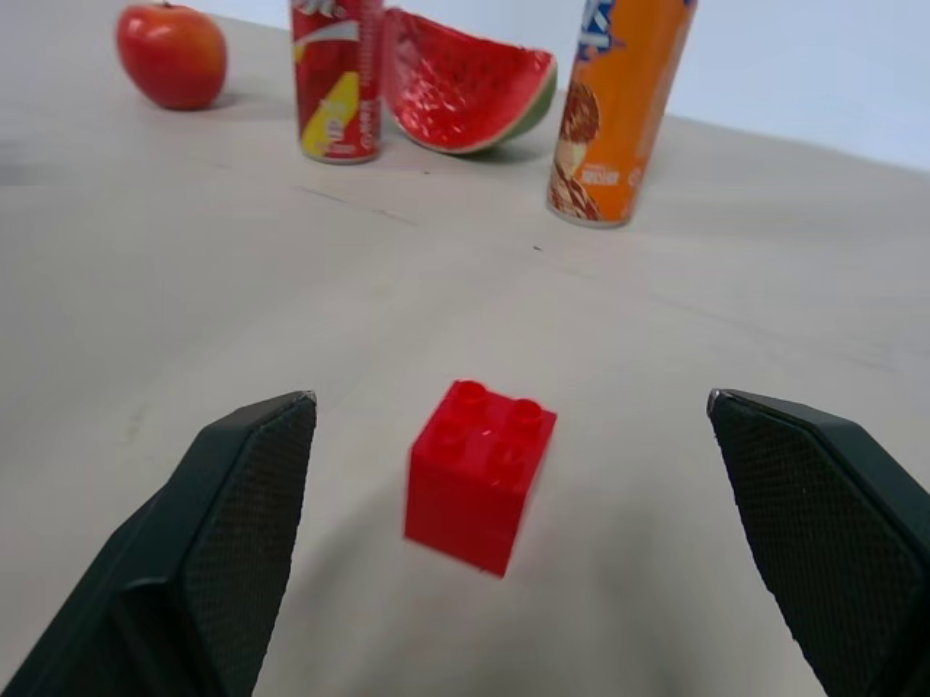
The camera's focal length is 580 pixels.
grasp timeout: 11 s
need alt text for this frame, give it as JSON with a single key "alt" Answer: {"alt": "Wrist camera view of open gripper jaws around a small toy brick on a pale table, with fruit and drink cans behind"}
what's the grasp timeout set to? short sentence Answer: The grasp timeout is set to 11 seconds.
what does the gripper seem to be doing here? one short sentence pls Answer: It seems to be lining up to grasp a small red block on the table.
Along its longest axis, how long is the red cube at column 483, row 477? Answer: around 0.046 meters
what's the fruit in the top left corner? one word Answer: Apple
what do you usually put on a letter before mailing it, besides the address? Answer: A postage stamp
